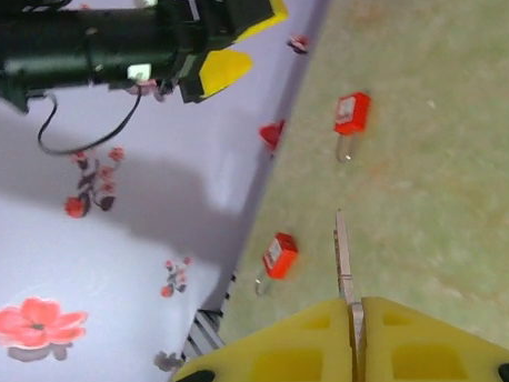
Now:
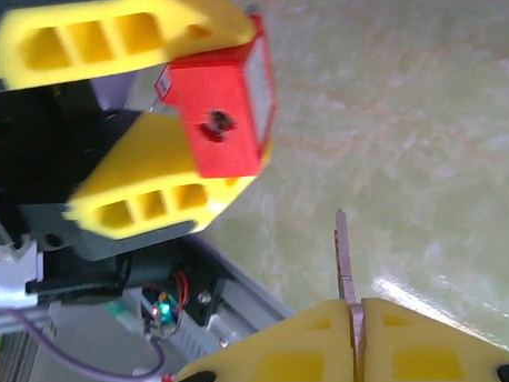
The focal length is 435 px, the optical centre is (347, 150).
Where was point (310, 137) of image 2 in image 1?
hidden
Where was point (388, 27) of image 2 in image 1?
[505, 206]
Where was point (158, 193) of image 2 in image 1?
out of view
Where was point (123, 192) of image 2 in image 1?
out of view
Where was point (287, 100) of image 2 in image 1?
[395, 282]
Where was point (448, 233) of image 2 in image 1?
out of view
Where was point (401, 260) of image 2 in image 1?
out of view
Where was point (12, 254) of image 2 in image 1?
out of view
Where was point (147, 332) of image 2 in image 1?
out of view
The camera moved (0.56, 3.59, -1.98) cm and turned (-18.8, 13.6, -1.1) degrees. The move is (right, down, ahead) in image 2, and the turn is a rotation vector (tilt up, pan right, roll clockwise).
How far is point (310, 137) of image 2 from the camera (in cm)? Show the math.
In image 1: hidden, so can't triangulate
Depth by eye ≈ 40.9 cm
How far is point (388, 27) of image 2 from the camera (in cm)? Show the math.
In image 1: (505, 206)
Lens distortion: small
Corrected for the turn = (505, 206) rotated by (18.8, -13.6, 1.1) degrees = (396, 64)
Shift in y = 64 - 27 = 37 px
Pixels from centre = 64 - 150 = -86 px
Depth = (focal length * move down - pixels from centre * move ahead) / shift = (435 * 3.59 - (-86) * (-1.98)) / 37 = (1561.65 - 170.28) / 37 = 1391.37 / 37 = 37.6 cm
